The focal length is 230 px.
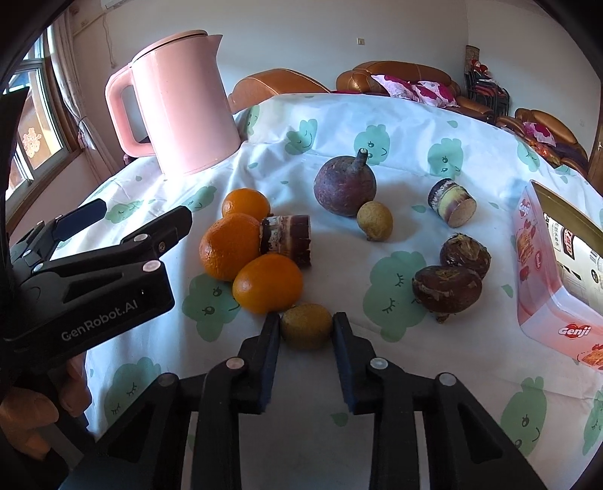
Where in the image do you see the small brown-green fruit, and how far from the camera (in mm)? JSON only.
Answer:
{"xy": [306, 326], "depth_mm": 108}

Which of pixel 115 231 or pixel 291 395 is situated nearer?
pixel 291 395

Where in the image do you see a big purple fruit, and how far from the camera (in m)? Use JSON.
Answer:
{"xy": [345, 184], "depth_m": 0.158}

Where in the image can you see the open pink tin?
[546, 294]

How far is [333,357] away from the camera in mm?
114

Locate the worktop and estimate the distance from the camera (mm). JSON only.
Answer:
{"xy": [358, 452], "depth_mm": 79}

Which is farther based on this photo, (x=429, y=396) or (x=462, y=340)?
(x=462, y=340)

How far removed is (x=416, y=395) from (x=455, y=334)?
72 millimetres

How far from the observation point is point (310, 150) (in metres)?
0.277

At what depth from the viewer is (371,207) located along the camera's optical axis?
0.513ft

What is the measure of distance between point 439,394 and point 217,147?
35.6 centimetres

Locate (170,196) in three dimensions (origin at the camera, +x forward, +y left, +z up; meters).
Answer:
(0.255, 0.173, 0.082)

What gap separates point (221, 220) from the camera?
0.143 meters

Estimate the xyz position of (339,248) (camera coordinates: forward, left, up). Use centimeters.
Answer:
(16.4, -2.5, 0.8)

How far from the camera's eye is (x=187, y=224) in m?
0.124

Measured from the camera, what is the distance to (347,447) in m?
0.082

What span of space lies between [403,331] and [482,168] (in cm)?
21.6

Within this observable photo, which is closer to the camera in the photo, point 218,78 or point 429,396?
point 429,396

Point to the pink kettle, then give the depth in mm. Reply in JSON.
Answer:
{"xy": [185, 105], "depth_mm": 228}

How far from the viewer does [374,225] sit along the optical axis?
155 mm

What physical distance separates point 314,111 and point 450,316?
11.40 inches

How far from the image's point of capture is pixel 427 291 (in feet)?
0.359
